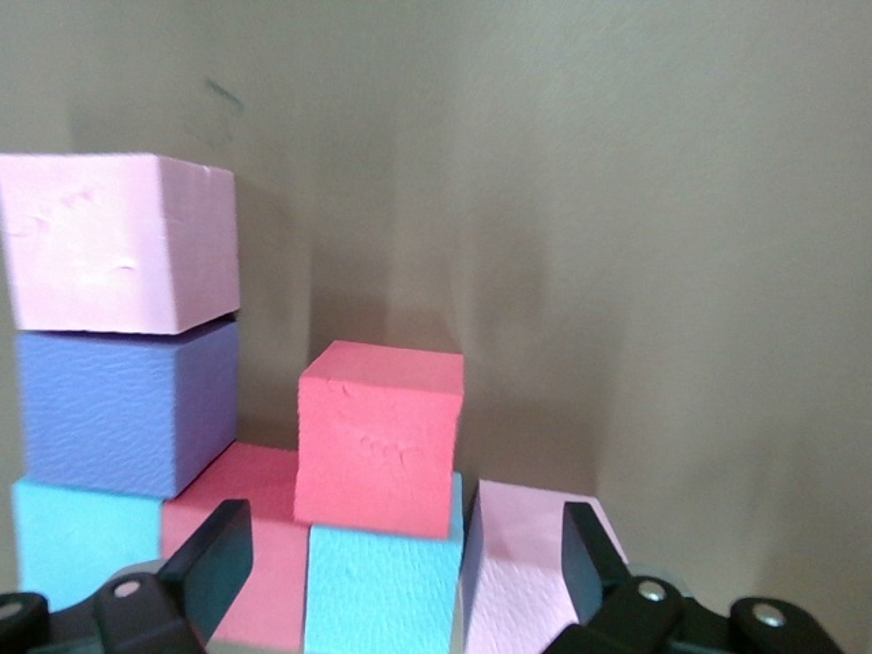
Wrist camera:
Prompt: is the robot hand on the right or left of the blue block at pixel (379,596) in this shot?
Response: right

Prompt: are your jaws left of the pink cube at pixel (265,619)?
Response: no

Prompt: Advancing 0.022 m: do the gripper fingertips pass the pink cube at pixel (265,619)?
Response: no

